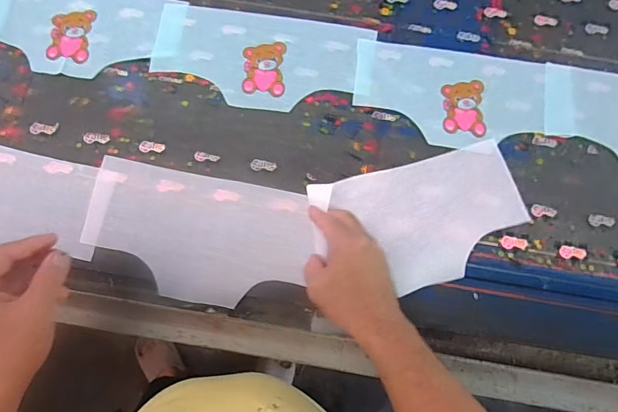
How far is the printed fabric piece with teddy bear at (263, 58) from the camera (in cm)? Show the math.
Edges: (154, 47), (355, 74)
Actual span: about 29.2 cm
Span in pixels = sqrt((355 - 154)^2 + (74 - 47)^2) = 203 px
Focal length: about 410 px
Distance from the camera = focal length * actual span / span in pixels = 410 * 29.2 / 203 = 59.0 cm
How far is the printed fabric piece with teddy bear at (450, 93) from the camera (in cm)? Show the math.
Edges: (353, 87), (572, 117)
Actual span: about 31.3 cm
Span in pixels = sqrt((572 - 353)^2 + (117 - 87)^2) = 221 px
Distance from the camera = focal length * actual span / span in pixels = 410 * 31.3 / 221 = 58.1 cm
